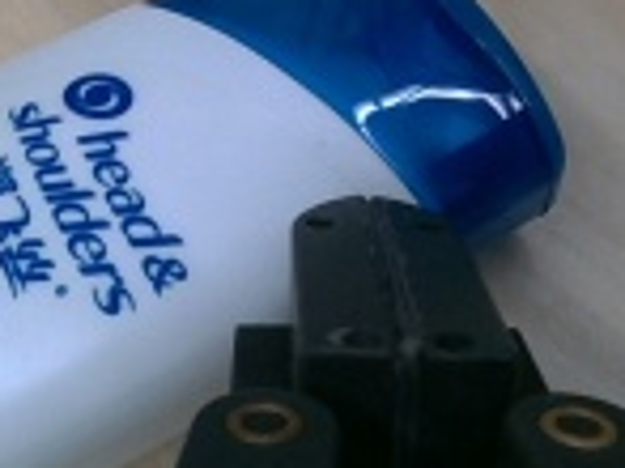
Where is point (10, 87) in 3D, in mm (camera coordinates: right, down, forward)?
(-40, -20, 121)

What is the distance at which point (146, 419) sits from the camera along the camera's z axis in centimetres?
10.4

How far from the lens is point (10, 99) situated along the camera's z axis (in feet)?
0.394

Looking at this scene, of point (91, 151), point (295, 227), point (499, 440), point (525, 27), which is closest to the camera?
point (499, 440)

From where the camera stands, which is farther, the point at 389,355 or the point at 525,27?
the point at 525,27

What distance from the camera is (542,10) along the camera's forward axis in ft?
0.491

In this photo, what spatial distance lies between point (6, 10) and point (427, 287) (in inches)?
4.29

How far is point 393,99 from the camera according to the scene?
115 millimetres

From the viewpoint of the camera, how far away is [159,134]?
0.380ft

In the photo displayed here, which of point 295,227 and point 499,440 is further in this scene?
point 295,227

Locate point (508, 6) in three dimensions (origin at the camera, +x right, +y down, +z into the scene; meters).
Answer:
(0.032, -0.037, 0.150)

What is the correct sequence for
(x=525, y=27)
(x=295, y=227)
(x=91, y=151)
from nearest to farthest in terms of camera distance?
1. (x=295, y=227)
2. (x=91, y=151)
3. (x=525, y=27)

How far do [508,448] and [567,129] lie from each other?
8.2 cm

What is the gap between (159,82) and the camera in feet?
0.390

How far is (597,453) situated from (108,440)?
62mm

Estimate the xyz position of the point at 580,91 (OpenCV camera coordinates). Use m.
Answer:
(0.041, -0.022, 0.144)

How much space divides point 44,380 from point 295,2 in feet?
0.187

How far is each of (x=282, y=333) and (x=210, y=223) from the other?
0.026 m

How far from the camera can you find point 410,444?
75 millimetres

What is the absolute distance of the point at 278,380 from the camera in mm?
83

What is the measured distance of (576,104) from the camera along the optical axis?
144 millimetres

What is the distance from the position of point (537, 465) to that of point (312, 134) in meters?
0.056

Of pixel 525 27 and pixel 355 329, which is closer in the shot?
pixel 355 329
